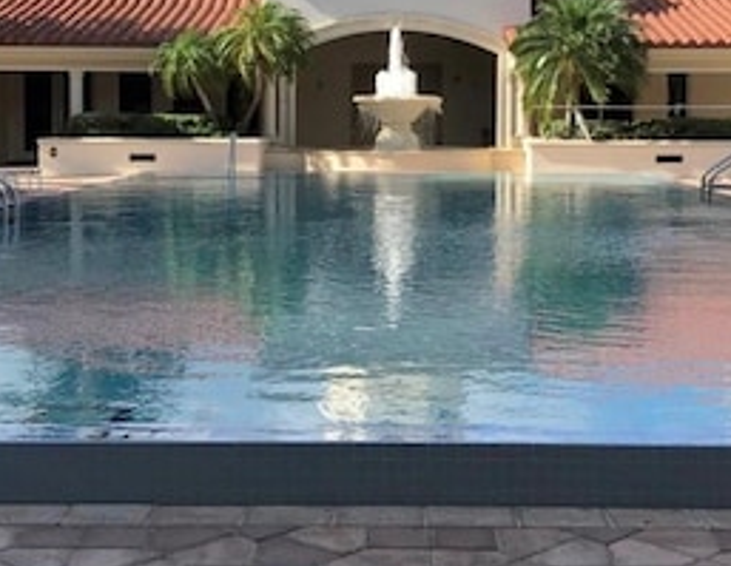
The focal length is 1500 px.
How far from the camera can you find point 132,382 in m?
8.22

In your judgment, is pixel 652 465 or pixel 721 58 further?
pixel 721 58

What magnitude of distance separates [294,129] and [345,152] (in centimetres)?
382

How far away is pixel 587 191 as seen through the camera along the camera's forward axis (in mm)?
23462

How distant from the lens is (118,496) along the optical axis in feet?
18.9

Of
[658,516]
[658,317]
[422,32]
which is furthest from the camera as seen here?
[422,32]

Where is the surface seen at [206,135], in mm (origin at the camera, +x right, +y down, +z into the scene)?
(-3132, -2916, 29421)

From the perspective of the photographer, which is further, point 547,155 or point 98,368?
point 547,155

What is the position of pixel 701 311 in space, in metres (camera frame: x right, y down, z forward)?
(2.42, 0.20, 10.83)

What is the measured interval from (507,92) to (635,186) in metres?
7.30

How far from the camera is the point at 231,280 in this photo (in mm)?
12569

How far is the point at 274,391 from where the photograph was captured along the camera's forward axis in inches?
315

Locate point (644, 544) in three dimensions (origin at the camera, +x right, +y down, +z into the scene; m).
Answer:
(0.95, 0.88, 5.18)

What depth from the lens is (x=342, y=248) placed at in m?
15.0

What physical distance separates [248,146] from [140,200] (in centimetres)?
730

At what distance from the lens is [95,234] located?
1666 cm

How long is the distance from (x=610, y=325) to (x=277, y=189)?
1445cm

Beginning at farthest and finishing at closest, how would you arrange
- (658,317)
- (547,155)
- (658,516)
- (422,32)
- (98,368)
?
1. (422,32)
2. (547,155)
3. (658,317)
4. (98,368)
5. (658,516)

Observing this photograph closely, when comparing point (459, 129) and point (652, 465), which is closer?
point (652, 465)

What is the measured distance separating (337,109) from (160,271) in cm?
2270

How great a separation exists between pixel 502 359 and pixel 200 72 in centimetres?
2178

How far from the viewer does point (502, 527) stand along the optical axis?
541 centimetres

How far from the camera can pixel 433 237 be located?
52.9ft
